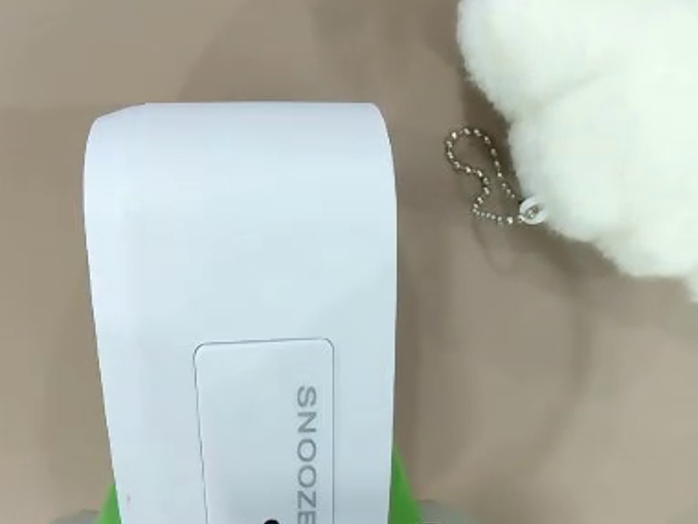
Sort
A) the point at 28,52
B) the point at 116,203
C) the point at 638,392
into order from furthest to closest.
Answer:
the point at 638,392 > the point at 28,52 > the point at 116,203

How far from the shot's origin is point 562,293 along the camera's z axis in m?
0.167

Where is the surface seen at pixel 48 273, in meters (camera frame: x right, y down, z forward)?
(-0.069, 0.002, 0.142)

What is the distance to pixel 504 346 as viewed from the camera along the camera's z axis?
16.7cm

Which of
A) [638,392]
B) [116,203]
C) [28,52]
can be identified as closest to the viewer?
[116,203]

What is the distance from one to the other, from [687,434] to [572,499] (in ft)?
0.144

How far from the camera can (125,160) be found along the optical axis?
3.48 inches

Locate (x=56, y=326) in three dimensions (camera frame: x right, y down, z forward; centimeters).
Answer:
(-6.8, 1.5, 14.5)

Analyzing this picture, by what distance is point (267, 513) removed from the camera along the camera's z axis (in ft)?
0.334

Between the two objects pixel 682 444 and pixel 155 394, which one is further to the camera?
pixel 682 444

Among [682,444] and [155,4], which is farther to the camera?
[682,444]

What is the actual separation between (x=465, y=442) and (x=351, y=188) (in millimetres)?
102

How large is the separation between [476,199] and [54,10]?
0.347ft

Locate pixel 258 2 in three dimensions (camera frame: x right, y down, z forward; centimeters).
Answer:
(-1.8, -5.6, 13.6)

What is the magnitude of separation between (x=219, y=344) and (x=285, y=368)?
0.034 feet

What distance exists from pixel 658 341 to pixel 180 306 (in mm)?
143

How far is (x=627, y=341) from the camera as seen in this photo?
0.176 metres

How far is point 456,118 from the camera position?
0.150m

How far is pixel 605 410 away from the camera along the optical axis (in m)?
0.180

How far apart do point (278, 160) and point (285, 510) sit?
55mm

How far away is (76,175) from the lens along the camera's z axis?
0.138 metres

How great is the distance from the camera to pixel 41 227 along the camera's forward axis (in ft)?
0.458
